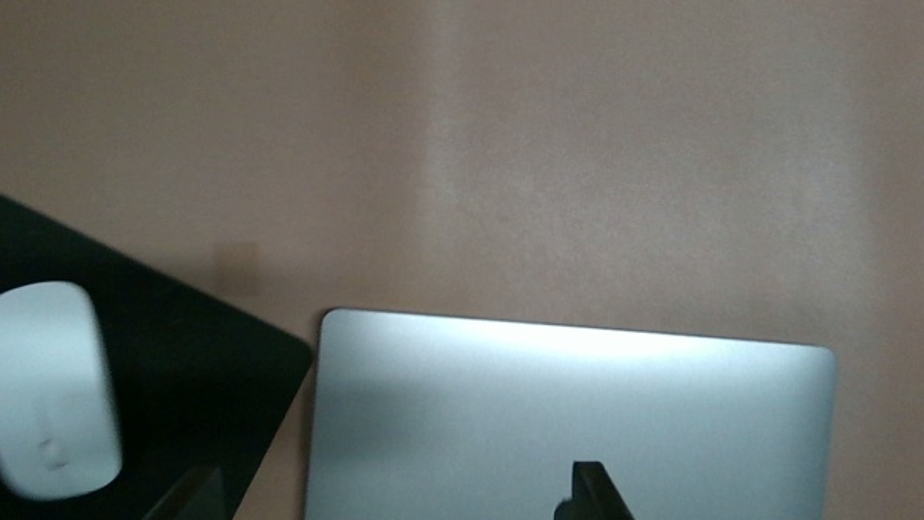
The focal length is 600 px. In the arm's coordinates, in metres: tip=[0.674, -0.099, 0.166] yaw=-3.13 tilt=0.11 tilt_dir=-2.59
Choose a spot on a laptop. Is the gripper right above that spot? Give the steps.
Laptop: pixel (455, 422)
Where the gripper would land: (391, 357)
Gap right in the picture: about 0.034 m
Gap up in the picture: about -0.038 m
Picture right, in the arm's axes = (cos(yaw), sin(yaw)) = (cos(-3.13), sin(-3.13)) = (-1.000, -0.012)
Picture up, in the arm's axes = (-sin(yaw), cos(yaw)) = (0.012, -1.000)
Move = gap right * picture right + gap up * picture up = 0.034 * (-1.000, -0.012) + (-0.038) * (0.012, -1.000) = (-0.034, 0.038) m
Target = tip + move = (0.674, -0.099) + (-0.034, 0.038) = (0.640, -0.061) m
Length of the move = sqrt((-0.034)^2 + 0.038^2) = 0.051 m
Lined up (within 0.02 m)? 0.051 >= 0.02, so no
